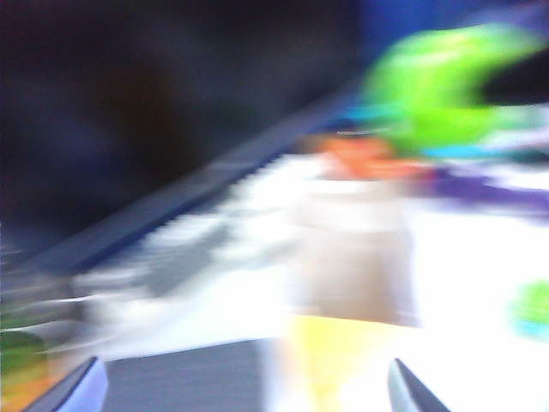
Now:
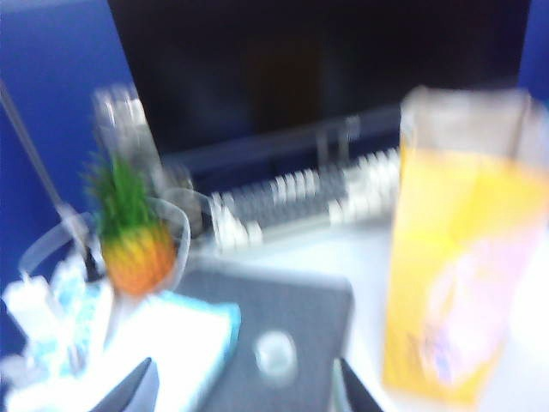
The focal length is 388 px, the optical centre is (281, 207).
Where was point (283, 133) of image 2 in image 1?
[159, 204]
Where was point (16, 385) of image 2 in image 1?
out of view
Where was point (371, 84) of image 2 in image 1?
[237, 129]
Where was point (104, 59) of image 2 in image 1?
out of view
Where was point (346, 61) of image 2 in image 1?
[203, 117]
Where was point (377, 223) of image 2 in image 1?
[281, 255]
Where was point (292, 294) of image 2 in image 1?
[218, 379]
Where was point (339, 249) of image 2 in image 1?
[252, 298]
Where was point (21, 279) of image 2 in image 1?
out of view
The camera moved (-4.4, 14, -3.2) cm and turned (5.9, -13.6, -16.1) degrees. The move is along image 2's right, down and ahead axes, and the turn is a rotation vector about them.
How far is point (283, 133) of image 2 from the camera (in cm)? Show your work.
Same point in image 1: (159, 204)
Lens distortion: small
Without the rotation = (159, 204) rotated by (-5.9, 13.6, 16.1) degrees = (254, 223)
Disparity in y = 223 - 133 = 90 px
Pixels from centre = 223 - 207 = 16 px
Depth = (focal length * move down - pixels from centre * move ahead) / disparity = (388 * 14 - 16 * (-3.2)) / 90 = (5432 - (-51.2)) / 90 = 5483.2 / 90 = 60.9 cm
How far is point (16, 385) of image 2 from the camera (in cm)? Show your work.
Same point in image 1: out of view, so can't triangulate
Depth by eye ~ 45.5 cm
